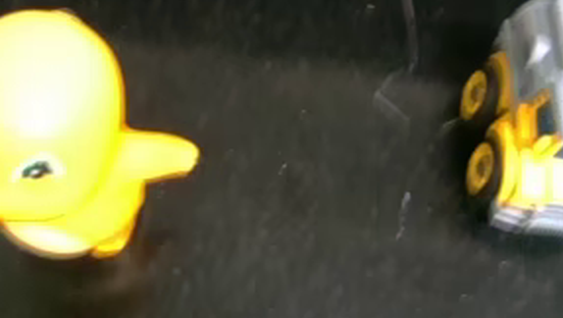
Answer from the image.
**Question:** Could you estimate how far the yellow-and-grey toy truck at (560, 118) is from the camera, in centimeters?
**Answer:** Looks like 29.2cm.

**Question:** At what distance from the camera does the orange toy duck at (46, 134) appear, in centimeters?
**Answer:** About 17.8cm from the camera.

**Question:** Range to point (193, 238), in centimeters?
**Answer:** Close to 30.8cm.

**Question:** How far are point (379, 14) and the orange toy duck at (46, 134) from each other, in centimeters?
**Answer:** Straight line: 25.6cm.

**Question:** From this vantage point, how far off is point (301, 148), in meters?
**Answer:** It's roughly 0.340m from the lens.

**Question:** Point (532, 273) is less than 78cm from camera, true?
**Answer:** yes

